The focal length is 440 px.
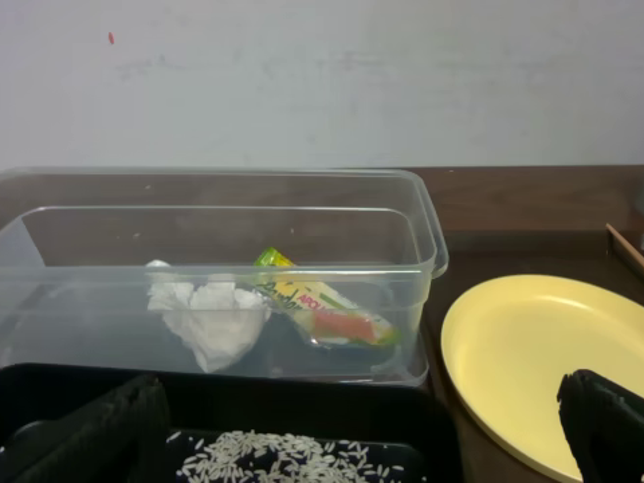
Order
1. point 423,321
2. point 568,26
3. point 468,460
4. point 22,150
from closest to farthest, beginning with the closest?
1. point 468,460
2. point 423,321
3. point 568,26
4. point 22,150

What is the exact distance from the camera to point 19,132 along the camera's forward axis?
577 mm

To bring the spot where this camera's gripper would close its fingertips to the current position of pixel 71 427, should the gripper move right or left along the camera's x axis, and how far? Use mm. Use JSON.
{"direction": "left", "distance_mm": 49}

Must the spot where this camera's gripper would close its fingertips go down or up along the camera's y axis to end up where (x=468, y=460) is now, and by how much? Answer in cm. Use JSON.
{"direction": "down", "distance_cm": 8.1}

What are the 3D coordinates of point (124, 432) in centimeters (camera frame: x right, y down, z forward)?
(-3.8, 3.7, 8.6)

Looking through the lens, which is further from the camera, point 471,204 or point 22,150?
point 22,150

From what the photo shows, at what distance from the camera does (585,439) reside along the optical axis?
7.7 centimetres

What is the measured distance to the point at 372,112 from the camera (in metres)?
0.571

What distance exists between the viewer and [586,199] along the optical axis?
0.522 metres

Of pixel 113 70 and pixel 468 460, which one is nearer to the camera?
pixel 468 460

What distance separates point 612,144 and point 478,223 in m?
0.301

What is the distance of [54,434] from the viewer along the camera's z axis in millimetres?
73

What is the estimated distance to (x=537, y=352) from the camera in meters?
0.310

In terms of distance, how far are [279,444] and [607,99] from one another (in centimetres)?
60.8

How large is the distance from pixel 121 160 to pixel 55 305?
0.378 meters

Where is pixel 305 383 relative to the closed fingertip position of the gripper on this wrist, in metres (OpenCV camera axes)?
(-0.017, 0.046, 0.153)

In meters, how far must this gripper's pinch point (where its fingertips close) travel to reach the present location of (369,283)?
0.153

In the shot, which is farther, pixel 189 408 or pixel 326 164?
pixel 326 164

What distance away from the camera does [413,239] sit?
1.008 ft

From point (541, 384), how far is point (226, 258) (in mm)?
272

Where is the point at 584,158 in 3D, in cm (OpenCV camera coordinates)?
(38.7, -12.2, 60.9)

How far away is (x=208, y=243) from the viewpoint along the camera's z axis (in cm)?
38.5

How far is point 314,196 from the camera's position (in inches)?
13.92

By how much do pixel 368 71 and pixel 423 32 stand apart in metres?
0.081

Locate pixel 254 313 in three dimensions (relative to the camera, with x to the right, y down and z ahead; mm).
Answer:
(-39, 42, 262)

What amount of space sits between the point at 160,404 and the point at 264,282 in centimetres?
14.7

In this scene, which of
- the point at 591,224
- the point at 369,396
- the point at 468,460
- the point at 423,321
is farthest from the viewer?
the point at 591,224
